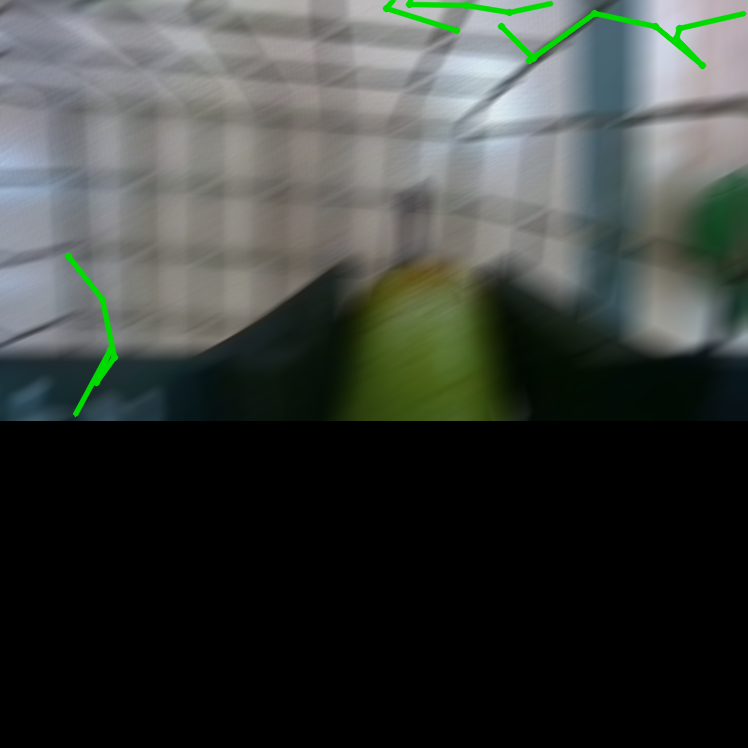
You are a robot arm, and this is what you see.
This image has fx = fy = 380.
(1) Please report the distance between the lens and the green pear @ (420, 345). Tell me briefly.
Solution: I'd estimate 0.079 m.
